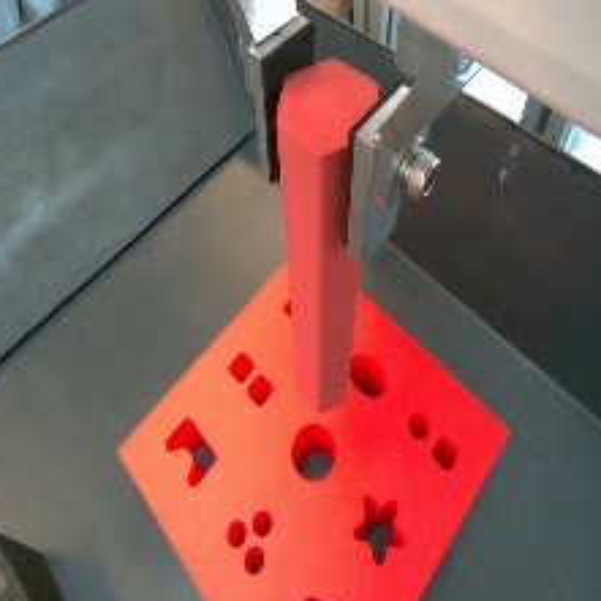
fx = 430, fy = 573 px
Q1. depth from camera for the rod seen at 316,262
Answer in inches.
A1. About 5.8 inches.

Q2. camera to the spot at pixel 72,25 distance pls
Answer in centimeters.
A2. 48.3 centimeters.

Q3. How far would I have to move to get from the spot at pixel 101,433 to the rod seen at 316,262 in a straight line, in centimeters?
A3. 34.9 centimeters or so.

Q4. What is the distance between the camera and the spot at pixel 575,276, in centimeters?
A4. About 34.1 centimeters.

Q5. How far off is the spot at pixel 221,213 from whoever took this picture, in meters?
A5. Close to 0.526 meters.

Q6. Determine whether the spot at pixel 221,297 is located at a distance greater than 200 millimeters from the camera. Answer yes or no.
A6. yes

